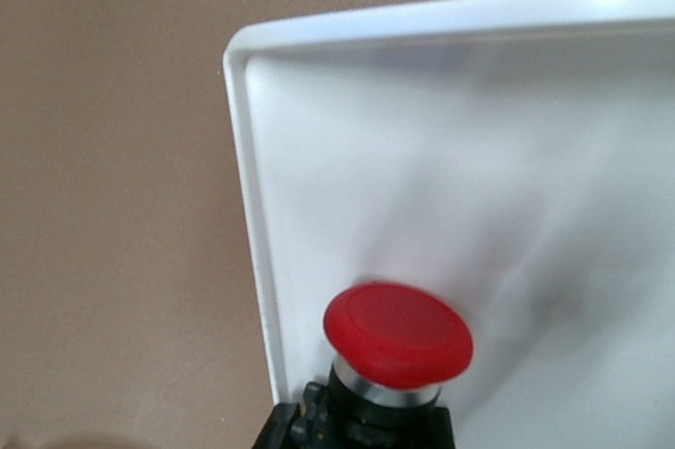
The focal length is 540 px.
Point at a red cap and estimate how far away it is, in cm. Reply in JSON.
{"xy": [396, 336], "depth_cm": 13.8}
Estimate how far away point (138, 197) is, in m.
0.305
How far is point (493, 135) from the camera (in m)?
0.140
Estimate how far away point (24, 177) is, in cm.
30.5
